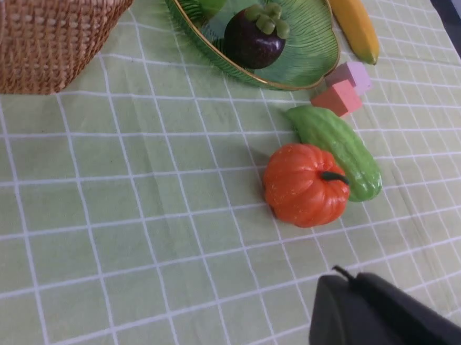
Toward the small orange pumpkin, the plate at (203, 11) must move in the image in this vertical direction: down.
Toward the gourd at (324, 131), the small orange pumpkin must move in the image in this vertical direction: up.
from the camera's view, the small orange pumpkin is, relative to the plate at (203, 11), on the right.
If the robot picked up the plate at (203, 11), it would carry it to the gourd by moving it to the right in the frame.
